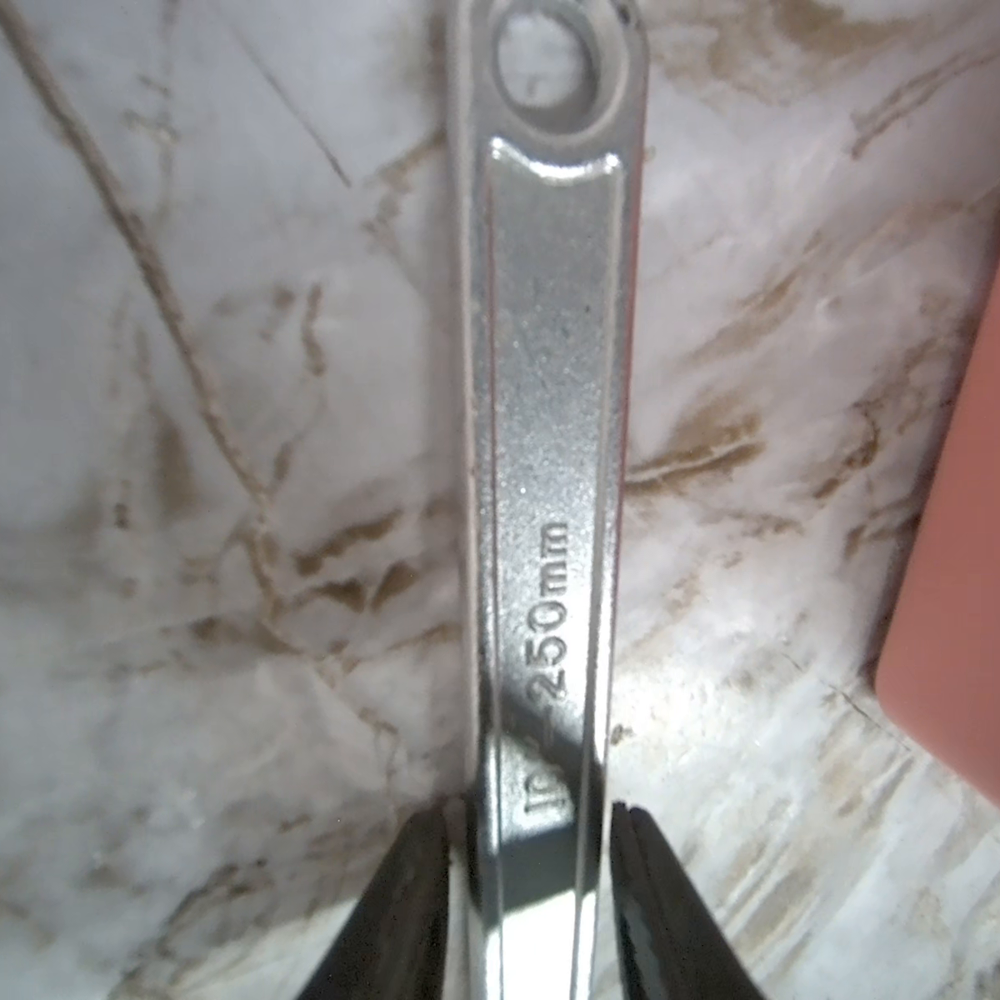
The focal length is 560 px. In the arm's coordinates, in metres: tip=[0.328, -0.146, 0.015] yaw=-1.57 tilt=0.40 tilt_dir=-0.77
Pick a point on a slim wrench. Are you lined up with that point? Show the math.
Slim wrench: at (543, 164)
Spot straight below the gripper: (533, 835)
Offset right in the picture ~ -0.002 m
Offset up in the picture ~ 0.093 m
Picture right, in the arm's axes = (cos(yaw), sin(yaw)) = (cos(-1.57), sin(-1.57)) = (0.001, -1.000)
Picture up, in the arm's axes = (-sin(yaw), cos(yaw)) = (1.000, 0.001)
Move = offset right * picture right + offset up * picture up = -0.002 * (0.001, -1.000) + 0.093 * (1.000, 0.001) = (0.093, 0.002) m
Goal = tip + move = (0.328, -0.146) + (0.093, 0.002) = (0.421, -0.144) m
Length of the move = sqrt(0.093**2 + 0.002**2) = 0.093 m
Lined up (within 0.02 m)? 0.093 >= 0.02, so no
